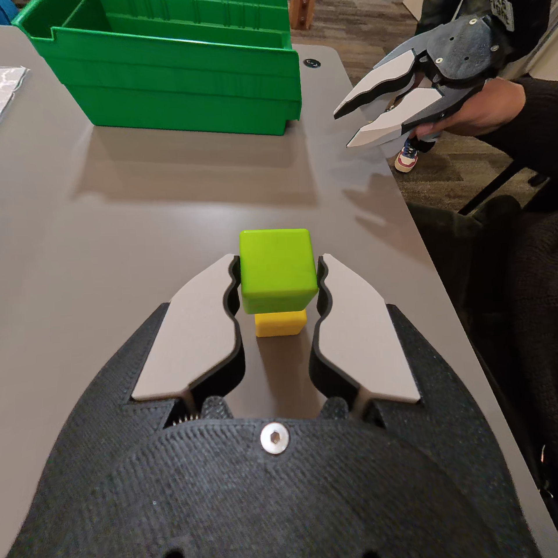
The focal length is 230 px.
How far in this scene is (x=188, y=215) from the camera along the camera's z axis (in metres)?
0.271

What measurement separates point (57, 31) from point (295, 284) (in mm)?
349

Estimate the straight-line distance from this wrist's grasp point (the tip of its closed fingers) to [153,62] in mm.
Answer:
287

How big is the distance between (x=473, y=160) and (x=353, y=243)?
1901mm

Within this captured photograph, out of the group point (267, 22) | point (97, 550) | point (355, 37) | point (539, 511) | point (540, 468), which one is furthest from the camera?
point (355, 37)

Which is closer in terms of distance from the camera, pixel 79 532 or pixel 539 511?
pixel 79 532

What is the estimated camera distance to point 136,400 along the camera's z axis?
0.061 meters

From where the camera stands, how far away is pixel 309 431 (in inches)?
2.01

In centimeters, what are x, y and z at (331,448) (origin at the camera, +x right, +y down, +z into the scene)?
(1.1, 3.5, 4.8)

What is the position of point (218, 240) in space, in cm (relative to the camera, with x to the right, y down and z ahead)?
(-6.8, -4.3, 26.1)

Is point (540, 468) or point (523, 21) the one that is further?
point (540, 468)

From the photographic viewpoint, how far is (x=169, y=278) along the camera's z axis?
0.236 metres

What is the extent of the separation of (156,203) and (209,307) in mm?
240

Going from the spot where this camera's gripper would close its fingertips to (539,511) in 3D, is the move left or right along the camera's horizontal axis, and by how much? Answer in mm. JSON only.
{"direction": "right", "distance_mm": 200}

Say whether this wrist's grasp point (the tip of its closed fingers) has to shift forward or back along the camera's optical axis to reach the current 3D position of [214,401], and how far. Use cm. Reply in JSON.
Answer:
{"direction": "back", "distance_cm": 8.4}

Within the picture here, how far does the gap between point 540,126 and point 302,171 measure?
0.883 feet

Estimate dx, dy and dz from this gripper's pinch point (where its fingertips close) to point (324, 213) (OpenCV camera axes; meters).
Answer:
(0.058, -0.072, 0.147)

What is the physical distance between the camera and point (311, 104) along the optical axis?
1.285 feet

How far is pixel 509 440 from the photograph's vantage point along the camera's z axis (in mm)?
198

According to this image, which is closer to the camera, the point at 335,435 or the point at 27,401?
the point at 335,435

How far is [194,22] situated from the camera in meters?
0.367

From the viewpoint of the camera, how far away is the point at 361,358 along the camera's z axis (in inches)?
2.82

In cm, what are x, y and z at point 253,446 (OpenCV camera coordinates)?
(-0.5, 3.5, 4.9)

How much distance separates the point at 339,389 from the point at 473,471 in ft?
0.102

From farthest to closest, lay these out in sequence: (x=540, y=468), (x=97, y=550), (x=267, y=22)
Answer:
(x=267, y=22), (x=540, y=468), (x=97, y=550)

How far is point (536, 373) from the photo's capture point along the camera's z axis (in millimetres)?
234

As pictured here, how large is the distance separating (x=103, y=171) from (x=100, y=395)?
1.075ft
